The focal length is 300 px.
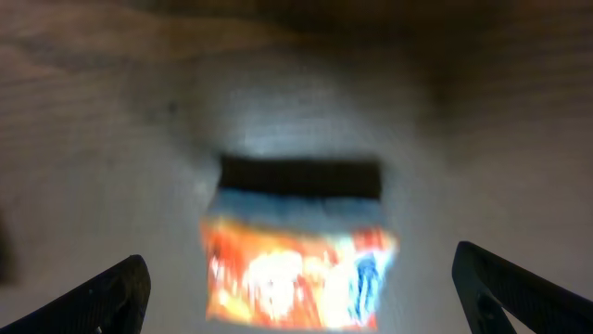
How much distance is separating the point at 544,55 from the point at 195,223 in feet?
0.488

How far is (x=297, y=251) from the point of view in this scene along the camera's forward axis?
0.108 metres

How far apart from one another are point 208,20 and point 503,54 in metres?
0.101

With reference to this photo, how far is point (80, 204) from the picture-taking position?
0.135 meters

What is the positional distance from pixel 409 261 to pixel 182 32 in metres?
0.135

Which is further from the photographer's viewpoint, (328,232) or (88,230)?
(88,230)

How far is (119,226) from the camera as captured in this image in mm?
140

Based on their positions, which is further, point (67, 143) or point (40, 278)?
point (40, 278)

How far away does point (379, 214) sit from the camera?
0.130m

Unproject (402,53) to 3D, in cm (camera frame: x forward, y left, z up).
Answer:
(10.3, -3.7, 3.9)

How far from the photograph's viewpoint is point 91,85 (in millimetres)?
109

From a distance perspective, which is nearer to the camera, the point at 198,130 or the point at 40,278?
the point at 198,130

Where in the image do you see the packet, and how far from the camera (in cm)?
(296,273), 10.9 cm

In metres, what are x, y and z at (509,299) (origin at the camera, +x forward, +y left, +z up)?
(0.072, -0.052, -0.032)

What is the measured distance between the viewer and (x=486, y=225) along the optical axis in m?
0.131

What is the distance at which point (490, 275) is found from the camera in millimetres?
78

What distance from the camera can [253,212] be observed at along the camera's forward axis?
0.120 meters

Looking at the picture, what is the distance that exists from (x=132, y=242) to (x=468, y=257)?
0.140 m
